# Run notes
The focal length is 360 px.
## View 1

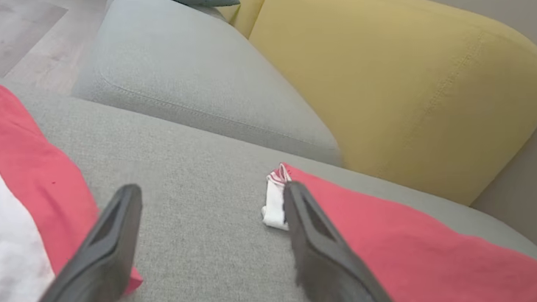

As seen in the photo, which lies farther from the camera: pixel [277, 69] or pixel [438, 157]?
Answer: pixel [277, 69]
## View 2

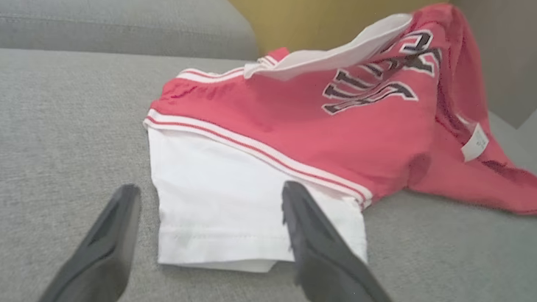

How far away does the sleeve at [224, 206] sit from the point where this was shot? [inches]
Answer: 7.7
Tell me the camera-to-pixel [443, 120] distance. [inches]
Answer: 15.4
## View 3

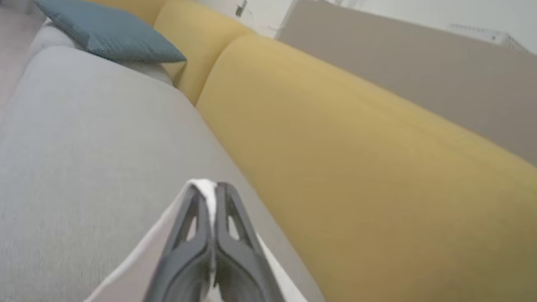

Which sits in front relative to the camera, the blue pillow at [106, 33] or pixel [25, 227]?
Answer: pixel [25, 227]
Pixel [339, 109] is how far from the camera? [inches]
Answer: 32.6
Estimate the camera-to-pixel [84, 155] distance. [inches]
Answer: 22.4
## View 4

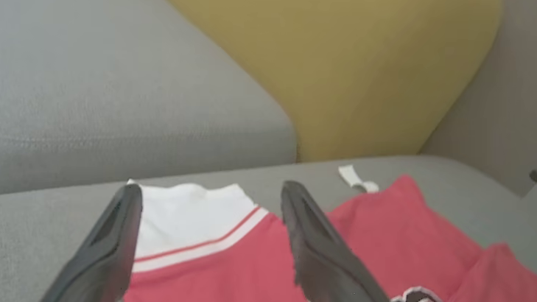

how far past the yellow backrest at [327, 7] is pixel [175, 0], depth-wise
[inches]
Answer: 19.1
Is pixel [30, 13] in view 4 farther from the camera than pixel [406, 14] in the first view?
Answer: Nope
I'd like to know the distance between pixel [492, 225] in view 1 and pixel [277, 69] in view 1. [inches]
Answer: 33.2
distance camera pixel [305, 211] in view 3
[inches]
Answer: 31.0
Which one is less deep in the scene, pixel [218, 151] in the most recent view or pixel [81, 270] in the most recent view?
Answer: pixel [81, 270] in the most recent view
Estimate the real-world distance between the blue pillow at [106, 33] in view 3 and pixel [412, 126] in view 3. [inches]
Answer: 43.8
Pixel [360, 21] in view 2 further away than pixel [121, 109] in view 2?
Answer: Yep
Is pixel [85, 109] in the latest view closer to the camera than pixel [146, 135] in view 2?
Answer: Nope
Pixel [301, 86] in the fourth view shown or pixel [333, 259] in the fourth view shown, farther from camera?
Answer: pixel [301, 86] in the fourth view shown
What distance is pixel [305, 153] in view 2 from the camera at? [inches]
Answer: 10.5
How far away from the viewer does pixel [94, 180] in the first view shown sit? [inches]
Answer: 11.0
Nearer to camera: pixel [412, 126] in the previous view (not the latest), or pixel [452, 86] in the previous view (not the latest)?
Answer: pixel [412, 126] in the previous view (not the latest)
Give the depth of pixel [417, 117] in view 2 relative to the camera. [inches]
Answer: 11.1
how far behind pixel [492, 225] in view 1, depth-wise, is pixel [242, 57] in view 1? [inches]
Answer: 15.0
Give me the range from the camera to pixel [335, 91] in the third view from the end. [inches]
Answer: 12.6
